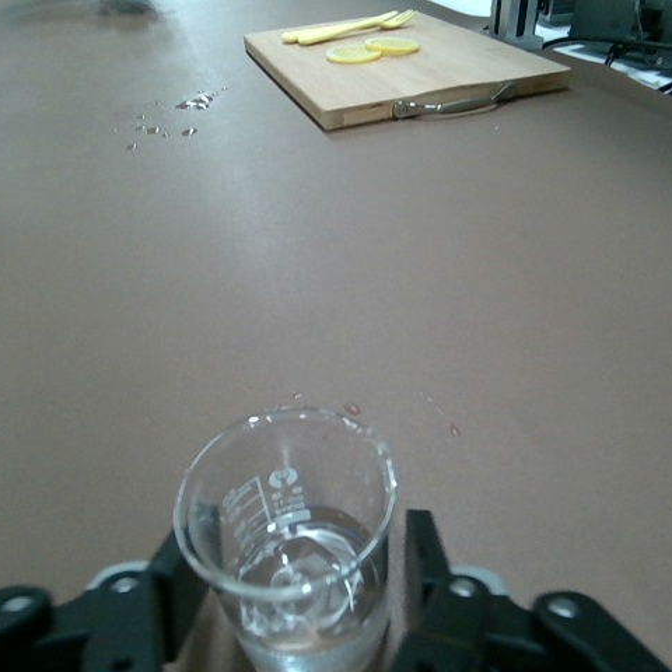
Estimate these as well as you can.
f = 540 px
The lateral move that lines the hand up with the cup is 6 mm to the left.
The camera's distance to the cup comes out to 141 mm.
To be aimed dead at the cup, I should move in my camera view up.
